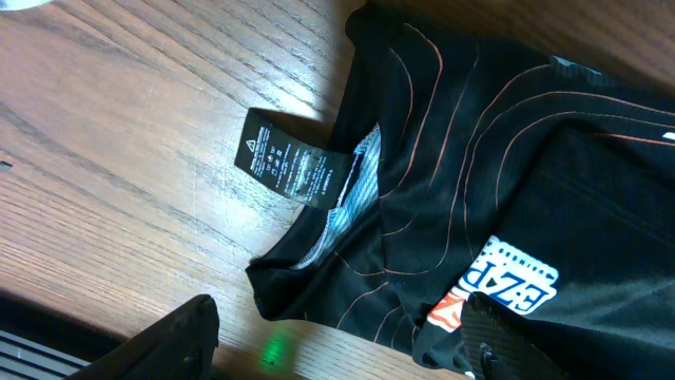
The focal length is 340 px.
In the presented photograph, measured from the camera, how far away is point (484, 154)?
134 millimetres

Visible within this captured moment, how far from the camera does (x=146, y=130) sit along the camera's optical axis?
0.157 metres

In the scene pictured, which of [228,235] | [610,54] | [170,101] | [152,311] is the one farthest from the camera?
[152,311]

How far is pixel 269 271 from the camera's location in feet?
0.608

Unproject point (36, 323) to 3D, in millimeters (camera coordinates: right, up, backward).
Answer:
(-208, -91, -233)

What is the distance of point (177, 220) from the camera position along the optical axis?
181mm

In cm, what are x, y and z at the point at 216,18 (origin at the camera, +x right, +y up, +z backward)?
(-4.7, 6.6, -13.0)

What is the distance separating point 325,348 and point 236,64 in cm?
17.8

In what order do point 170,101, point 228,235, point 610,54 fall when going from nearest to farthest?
1. point 610,54
2. point 170,101
3. point 228,235

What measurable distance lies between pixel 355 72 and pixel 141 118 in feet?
0.325

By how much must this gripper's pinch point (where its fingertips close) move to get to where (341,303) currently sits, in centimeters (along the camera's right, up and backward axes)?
(0.1, -3.0, -9.8)

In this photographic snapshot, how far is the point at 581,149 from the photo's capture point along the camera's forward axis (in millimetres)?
130

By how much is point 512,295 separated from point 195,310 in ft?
0.395

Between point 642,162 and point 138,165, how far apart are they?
221 millimetres

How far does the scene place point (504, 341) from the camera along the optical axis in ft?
0.249

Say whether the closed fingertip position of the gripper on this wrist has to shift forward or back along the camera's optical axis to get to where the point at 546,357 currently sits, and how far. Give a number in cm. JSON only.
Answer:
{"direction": "back", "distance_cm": 3.3}

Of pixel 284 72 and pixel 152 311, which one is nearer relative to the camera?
pixel 284 72

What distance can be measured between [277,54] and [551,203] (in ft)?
0.400

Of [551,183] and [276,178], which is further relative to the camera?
[276,178]

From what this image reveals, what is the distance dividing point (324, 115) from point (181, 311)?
9.3 centimetres

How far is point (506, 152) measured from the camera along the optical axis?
13.4 cm

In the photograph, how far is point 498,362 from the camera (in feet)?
0.264

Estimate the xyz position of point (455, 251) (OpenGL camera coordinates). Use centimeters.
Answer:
(4.7, -2.5, -14.1)

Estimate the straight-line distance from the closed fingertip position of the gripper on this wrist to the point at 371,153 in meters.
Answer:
0.072

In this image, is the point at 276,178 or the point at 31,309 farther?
the point at 31,309

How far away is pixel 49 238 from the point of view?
7.83 inches

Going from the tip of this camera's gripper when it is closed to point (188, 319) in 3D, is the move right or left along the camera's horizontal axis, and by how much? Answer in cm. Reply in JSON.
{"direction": "left", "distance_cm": 3.5}
